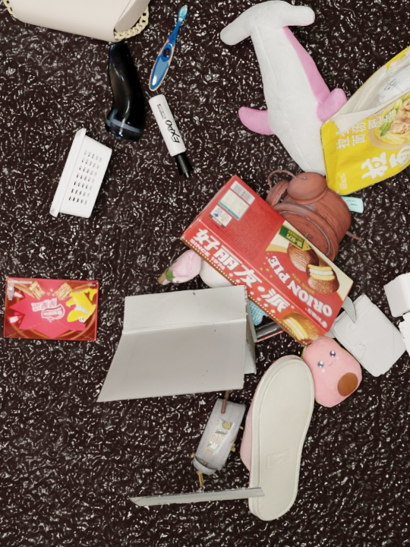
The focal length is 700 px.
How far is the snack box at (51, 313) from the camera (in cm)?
103.1
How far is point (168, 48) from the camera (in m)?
1.020
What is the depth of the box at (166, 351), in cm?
87.6
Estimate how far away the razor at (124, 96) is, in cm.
101.2
